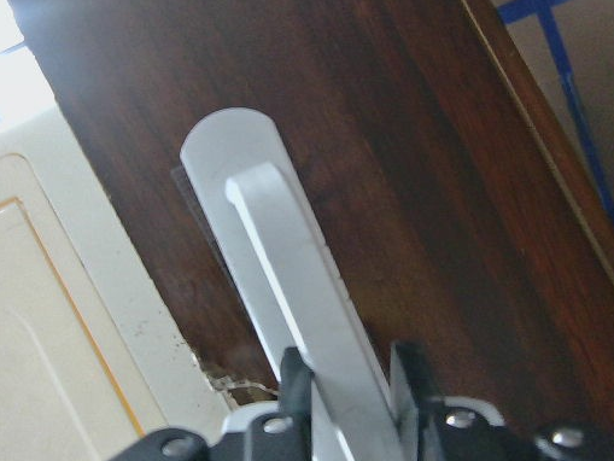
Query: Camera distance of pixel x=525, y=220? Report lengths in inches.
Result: 10.7
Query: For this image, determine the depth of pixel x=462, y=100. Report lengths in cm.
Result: 27.3
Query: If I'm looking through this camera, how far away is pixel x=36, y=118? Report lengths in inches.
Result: 10.1
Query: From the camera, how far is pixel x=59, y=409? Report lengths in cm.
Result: 25.0
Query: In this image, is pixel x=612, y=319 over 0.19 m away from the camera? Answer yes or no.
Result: Yes.
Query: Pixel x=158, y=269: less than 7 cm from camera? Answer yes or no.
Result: No.
